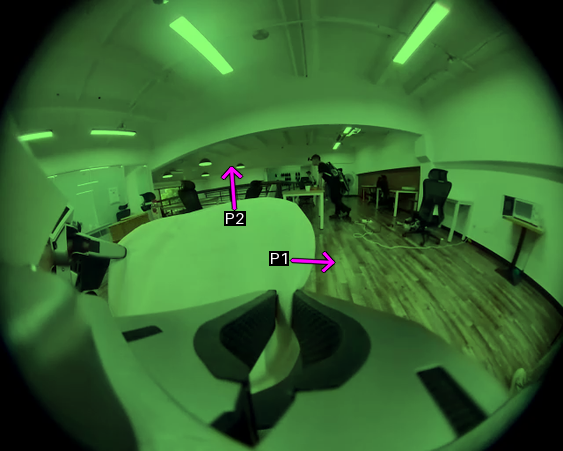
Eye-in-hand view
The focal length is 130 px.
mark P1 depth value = 1.45 meters
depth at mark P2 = 5.89 meters
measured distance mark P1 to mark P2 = 6.27 meters
